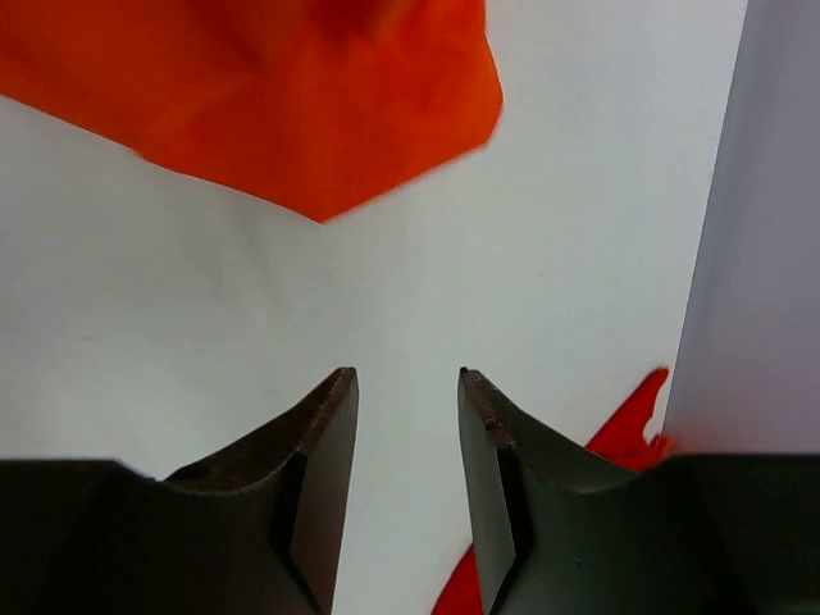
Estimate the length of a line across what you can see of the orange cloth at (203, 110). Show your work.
Physical size ~ 21.1 cm
Opposite edges: (44, 110), (499, 110)
Apparent size = 499 - 44 = 455 px
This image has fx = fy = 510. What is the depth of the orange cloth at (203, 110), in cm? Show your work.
Distance = focal length * physical size / apparent size = 510 * 21.1 / 455 = 23.7 cm
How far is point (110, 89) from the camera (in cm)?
17.8
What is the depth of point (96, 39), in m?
0.169
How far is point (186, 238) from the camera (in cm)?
22.8
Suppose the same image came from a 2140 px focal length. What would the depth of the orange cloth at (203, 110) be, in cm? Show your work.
Distance = focal length * physical size / apparent size = 2140 * 21.1 / 455 = 99.2 cm
